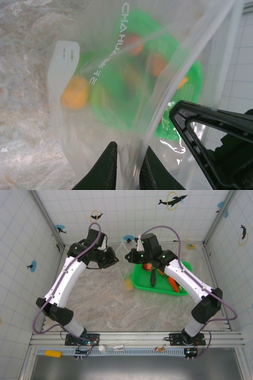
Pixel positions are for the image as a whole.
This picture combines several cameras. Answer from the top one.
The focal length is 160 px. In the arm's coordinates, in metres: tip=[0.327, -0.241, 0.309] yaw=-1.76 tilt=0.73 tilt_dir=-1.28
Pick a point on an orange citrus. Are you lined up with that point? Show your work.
Orange citrus: pixel (74, 91)
Spot straight below the gripper: (128, 149)
Gap right in the image ≈ 0.058 m (measured parallel to the ground, though from here the point appears left of the landing spot)
Gap up in the image ≈ 0.004 m
Image right, in the arm's axes = (cos(yaw), sin(yaw)) = (cos(-1.76), sin(-1.76)) = (-0.188, -0.982)
Image up, in the arm's axes = (-sin(yaw), cos(yaw)) = (0.982, -0.188)
Move = gap right × image right + gap up × image up = 0.058 × (-0.188, -0.982) + 0.004 × (0.982, -0.188) = (-0.007, -0.058) m
Target = tip + move = (0.327, -0.241) + (-0.007, -0.058) = (0.320, -0.299) m
Distance to move = √((-0.007)² + (-0.058)²) = 0.058 m
Lined up (within 0.02 m)? 0.058 ≥ 0.02, so no
